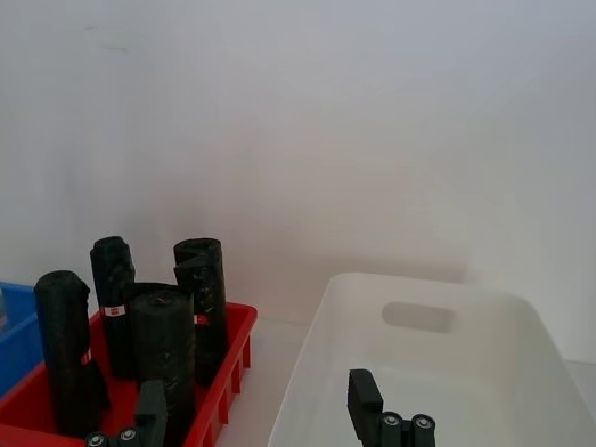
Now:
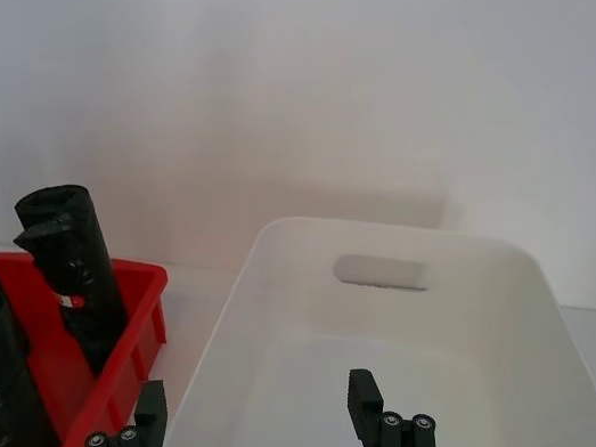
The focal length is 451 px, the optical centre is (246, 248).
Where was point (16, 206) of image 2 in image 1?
[174, 247]
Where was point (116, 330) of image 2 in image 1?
[222, 347]
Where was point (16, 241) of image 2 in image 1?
[173, 270]
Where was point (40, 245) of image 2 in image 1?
[188, 274]
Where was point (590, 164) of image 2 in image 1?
[572, 244]
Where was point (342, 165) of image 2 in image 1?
[388, 241]
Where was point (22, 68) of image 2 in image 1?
[161, 165]
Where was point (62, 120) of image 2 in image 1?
[181, 201]
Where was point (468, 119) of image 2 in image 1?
[479, 209]
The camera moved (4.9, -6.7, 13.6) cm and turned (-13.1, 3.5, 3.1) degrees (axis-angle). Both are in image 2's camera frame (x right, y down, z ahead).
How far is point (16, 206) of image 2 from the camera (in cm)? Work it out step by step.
In image 1: (174, 247)
Lens distortion: small
With the camera's turn undone = (174, 247) rotated by (13.1, -3.5, -3.1) degrees = (140, 146)
Shift in x = 140 - 16 = 124 px
Pixels from centre = 140 - 246 = -106 px
Depth = (focal length · move right - pixels from centre · move ahead) / shift = (451 · 4.9 - (-106) · 13.6) / 124 = (2209.9 - (-1441.6)) / 124 = 3651.5 / 124 = 29.4 cm
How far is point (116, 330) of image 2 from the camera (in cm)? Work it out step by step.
In image 1: (222, 347)
Lens distortion: small
With the camera's turn undone = (222, 347) rotated by (13.1, -3.5, -3.1) degrees = (198, 244)
Shift in y = 244 - 330 = -86 px
Pixels from centre = 244 - 248 = -4 px
Depth = (focal length · move down - pixels from centre · move ahead) / shift = (451 · (-6.7) - (-4) · 13.6) / (-86) = (-3021.7 - (-54.4)) / (-86) = -2967.3 / (-86) = 34.5 cm
